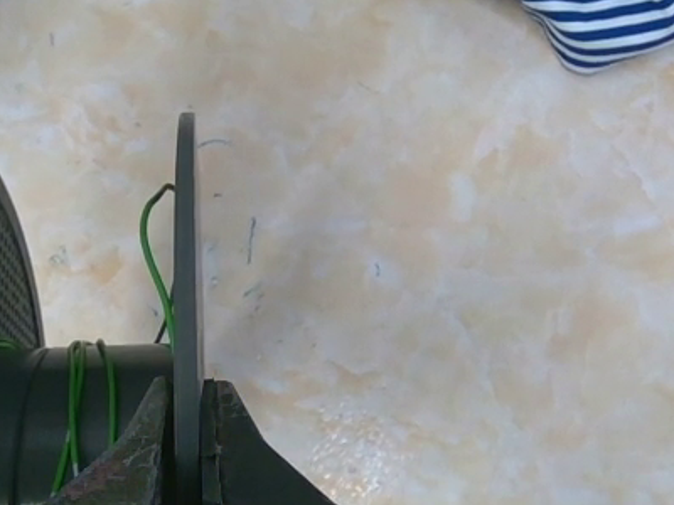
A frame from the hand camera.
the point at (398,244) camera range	38.6 centimeters
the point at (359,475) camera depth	37.2 centimeters
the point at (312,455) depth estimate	37.0 centimeters
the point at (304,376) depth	37.4 centimeters
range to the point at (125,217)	37.3 centimeters
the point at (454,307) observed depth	38.5 centimeters
